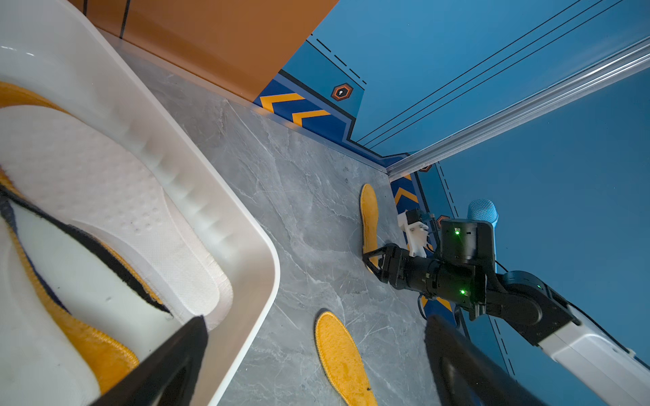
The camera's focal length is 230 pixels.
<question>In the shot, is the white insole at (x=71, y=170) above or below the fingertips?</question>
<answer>The white insole at (x=71, y=170) appears above the fingertips in the shot.</answer>
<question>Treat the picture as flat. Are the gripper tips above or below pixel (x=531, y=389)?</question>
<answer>The gripper tips appear above pixel (x=531, y=389) in the picture.</answer>
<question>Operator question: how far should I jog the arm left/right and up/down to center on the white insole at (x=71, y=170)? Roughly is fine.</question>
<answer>Adjust 21 centimeters left and 2 centimeters up.</answer>
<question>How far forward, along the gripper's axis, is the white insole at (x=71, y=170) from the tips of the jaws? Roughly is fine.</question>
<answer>Around 12 centimeters to go.</answer>
